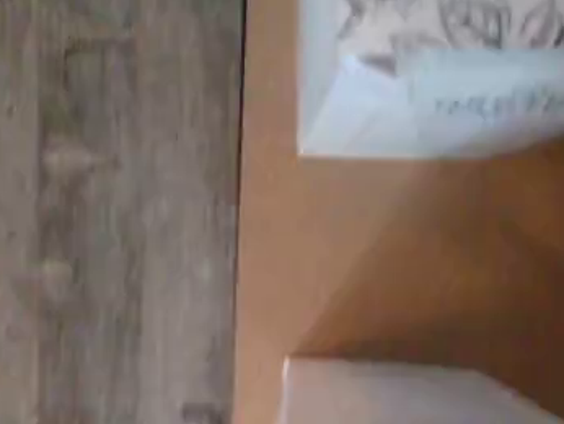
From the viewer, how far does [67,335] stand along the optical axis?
397 millimetres

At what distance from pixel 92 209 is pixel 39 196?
0.82 inches

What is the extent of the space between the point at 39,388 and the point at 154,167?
100mm

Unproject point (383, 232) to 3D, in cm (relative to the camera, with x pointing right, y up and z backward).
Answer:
(3.4, -0.7, -33.0)

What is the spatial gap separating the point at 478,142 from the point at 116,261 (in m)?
0.187

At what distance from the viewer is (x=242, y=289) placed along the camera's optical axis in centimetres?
33.2

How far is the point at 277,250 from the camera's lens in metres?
0.332

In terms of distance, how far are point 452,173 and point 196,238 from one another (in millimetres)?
118

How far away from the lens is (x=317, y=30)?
21.4cm

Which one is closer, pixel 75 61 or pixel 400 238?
pixel 400 238

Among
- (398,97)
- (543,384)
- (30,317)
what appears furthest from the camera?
(30,317)

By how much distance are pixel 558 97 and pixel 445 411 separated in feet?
0.288

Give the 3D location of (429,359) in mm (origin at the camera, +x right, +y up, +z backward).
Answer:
(50, -50, -329)

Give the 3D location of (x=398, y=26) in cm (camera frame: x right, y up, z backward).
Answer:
(1.7, 2.7, -14.6)

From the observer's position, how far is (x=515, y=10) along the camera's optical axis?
0.144m

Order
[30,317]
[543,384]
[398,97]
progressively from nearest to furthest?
1. [398,97]
2. [543,384]
3. [30,317]

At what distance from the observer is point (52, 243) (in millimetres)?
397

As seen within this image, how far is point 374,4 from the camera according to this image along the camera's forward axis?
0.484ft

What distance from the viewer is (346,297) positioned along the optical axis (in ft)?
1.083

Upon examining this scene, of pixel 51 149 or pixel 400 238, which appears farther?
pixel 51 149

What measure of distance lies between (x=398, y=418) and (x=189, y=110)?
0.219 metres

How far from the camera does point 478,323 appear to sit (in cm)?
32.9

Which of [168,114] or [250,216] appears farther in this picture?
[168,114]
